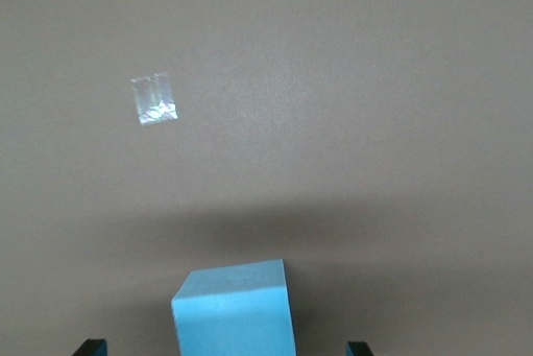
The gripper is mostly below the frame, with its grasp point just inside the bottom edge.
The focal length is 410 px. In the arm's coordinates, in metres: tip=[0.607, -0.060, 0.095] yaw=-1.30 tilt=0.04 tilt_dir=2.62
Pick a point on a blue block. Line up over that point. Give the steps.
Blue block: pixel (233, 319)
Going straight down, the gripper lands at: (233, 323)
Error right in the image ≈ 0.000 m
Error up in the image ≈ 0.001 m
Image right, in the arm's axes = (cos(yaw), sin(yaw)) = (cos(-1.30), sin(-1.30)) = (0.267, -0.964)
Image up, in the arm's axes = (-sin(yaw), cos(yaw)) = (0.964, 0.267)
Move = error right × image right + error up × image up = 0.000 × (0.267, -0.964) + 0.001 × (0.964, 0.267) = (0.001, 0.000) m
Goal = tip + move = (0.607, -0.060) + (0.001, 0.000) = (0.608, -0.060) m
Length of the move = √(0.001² + 0.000²) = 0.001 m
Already lined up (within 0.02 m)? 0.001 < 0.02, so yes
